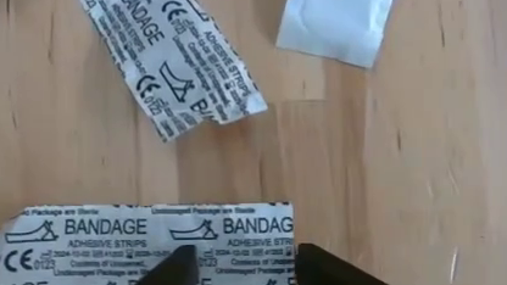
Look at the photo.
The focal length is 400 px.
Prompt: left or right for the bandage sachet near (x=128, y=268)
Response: Left

